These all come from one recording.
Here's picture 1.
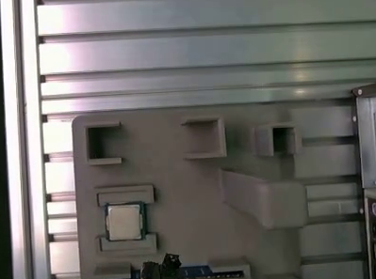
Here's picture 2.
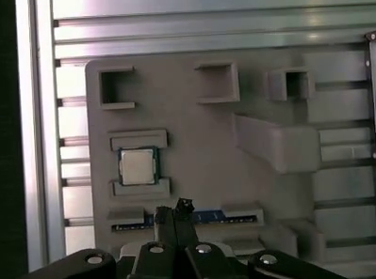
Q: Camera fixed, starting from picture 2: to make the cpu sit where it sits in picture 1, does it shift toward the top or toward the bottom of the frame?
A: toward the bottom
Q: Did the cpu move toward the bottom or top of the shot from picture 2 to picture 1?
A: bottom
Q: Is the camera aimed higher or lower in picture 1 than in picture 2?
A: higher
